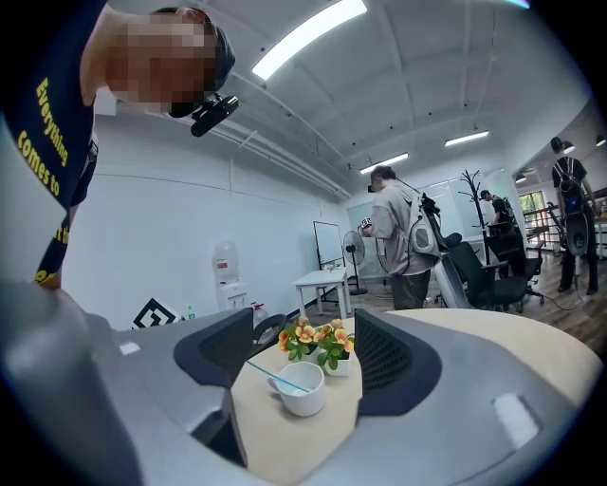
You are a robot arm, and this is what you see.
Find the distance between point (273, 325) and the camera. Reply in plain English. Point (273, 325) sits about 1.04 meters away.
camera to point (326, 235) distance pls
Reply in plain English. The camera is 3.19 meters from point (326, 235).
Could you work out the distance between point (349, 217) and point (174, 275)? Reply in plain English. It comes to 4.70 meters.
What distance separates point (238, 285) from the camera? Reply in plain English. It's about 1.50 meters away.
Range to point (174, 275)? Reply in plain English. I'd estimate 1.22 meters.
